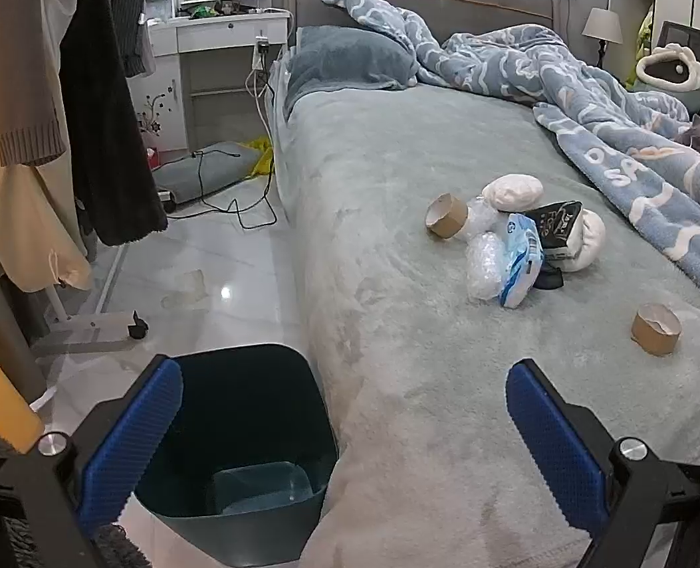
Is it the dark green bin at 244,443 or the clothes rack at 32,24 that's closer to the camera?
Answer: The clothes rack.
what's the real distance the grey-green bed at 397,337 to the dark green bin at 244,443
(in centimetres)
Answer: About 40.6 centimetres.
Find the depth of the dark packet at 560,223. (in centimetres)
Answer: About 33.9 centimetres.
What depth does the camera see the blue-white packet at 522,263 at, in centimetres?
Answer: About 29.9 centimetres.
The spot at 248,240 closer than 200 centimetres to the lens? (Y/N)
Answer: Y.
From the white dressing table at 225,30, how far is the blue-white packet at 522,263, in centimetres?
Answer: About 163.0 centimetres.
